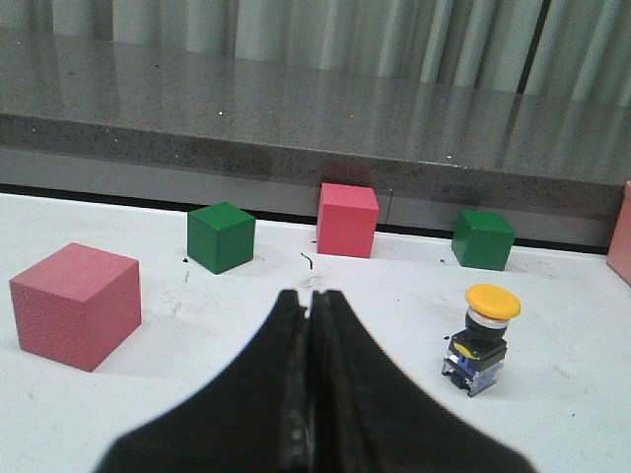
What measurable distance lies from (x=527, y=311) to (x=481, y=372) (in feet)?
0.49

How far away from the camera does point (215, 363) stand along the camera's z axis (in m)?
0.36

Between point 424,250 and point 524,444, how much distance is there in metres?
0.26

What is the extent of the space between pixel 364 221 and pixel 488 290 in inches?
6.91

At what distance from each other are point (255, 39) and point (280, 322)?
1090 mm

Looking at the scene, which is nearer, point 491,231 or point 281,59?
point 491,231

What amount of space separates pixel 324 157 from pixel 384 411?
495mm

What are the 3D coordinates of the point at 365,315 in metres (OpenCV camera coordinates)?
(0.044, 0.091, 0.434)

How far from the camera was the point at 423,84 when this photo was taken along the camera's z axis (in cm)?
110.0

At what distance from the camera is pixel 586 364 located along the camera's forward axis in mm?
412

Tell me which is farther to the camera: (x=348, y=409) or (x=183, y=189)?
(x=183, y=189)

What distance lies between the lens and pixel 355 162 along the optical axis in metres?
0.55

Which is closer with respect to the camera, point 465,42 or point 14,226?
point 14,226

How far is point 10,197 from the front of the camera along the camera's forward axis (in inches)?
21.87

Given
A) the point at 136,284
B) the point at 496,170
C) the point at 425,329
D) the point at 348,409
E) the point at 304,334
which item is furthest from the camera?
the point at 496,170

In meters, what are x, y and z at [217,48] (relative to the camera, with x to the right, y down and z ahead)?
(-0.229, -0.383, 1.122)

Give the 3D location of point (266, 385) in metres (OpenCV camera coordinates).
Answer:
(-0.007, 0.025, 0.071)

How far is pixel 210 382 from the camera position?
2.82 inches

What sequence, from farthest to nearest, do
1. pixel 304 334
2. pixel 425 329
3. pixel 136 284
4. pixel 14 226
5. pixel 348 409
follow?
1. pixel 14 226
2. pixel 425 329
3. pixel 136 284
4. pixel 304 334
5. pixel 348 409

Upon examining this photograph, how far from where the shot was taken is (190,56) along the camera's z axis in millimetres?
1029

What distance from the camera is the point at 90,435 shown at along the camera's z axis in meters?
0.29

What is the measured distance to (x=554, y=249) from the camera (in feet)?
1.99

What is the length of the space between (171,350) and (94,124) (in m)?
0.30
